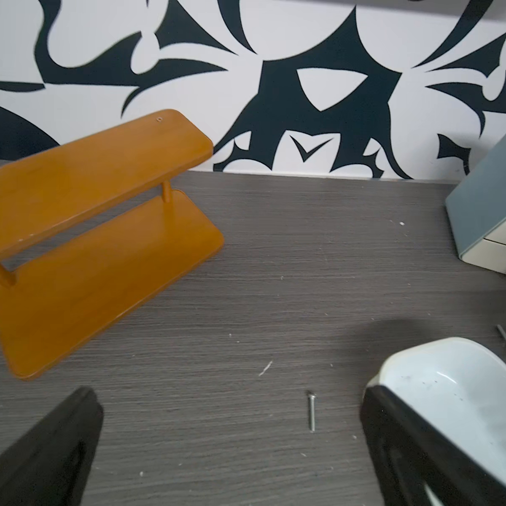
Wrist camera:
What planar move lines the claw up with the screw located at [312, 410], no forward motion?
Answer:
right 9.9cm; down 21.2cm
Identify whether the box located at [470, 385] is left or right of the gripper in the image.
Answer:
right
What forward advance puts the fingertips level with the box located at [470, 385]?
Answer:
approximately 16.3cm
